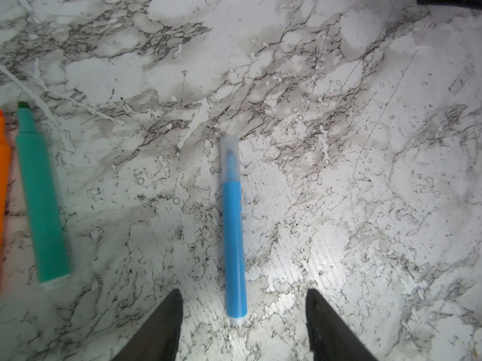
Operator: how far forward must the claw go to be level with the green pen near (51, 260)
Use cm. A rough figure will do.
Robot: 3 centimeters
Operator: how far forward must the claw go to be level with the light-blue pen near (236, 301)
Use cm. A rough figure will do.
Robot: 3 centimeters
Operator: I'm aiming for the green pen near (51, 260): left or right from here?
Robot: left
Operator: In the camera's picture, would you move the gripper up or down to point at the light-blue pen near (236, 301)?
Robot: down
